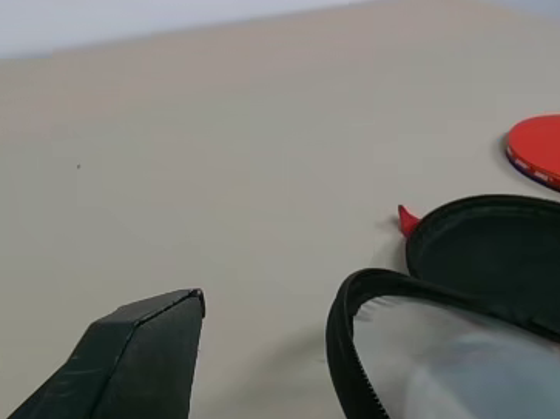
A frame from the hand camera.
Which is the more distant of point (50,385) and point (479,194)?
point (479,194)

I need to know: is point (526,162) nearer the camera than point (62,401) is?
no

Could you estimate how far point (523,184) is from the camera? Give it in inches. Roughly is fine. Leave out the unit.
17

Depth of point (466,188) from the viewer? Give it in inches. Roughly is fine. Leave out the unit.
17

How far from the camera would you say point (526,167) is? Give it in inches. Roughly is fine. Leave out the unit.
17

